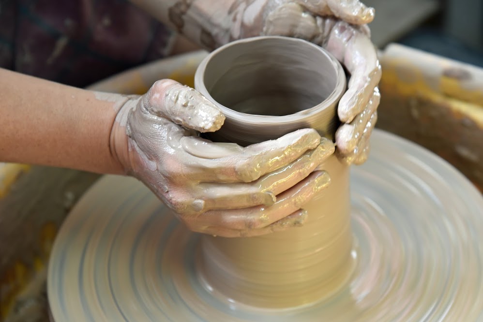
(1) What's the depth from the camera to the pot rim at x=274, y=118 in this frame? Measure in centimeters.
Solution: Roughly 55.2 cm.
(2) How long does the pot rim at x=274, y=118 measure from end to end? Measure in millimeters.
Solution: About 99 mm.
